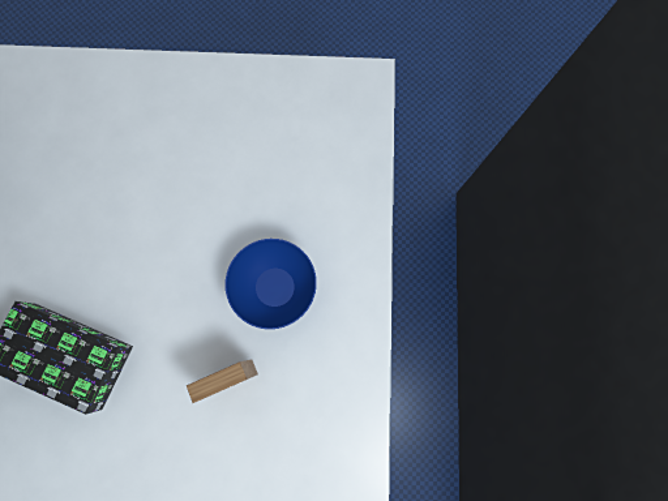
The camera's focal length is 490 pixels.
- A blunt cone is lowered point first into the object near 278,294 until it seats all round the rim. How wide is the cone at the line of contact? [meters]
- About 0.136 m.
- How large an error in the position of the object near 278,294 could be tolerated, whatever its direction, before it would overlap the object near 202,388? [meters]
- About 0.051 m.
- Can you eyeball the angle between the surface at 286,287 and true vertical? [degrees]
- About 89°.
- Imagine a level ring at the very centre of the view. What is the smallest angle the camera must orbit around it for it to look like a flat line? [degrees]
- About 79°.
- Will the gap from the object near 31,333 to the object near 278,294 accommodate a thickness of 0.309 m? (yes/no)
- No.
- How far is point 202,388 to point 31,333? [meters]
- About 0.293 m.
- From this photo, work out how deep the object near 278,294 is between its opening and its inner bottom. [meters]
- About 0.057 m.
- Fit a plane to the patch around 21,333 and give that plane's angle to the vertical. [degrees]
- About 90°.
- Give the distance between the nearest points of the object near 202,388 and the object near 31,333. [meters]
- About 0.131 m.
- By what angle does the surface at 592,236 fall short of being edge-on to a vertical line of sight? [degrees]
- About 0°.
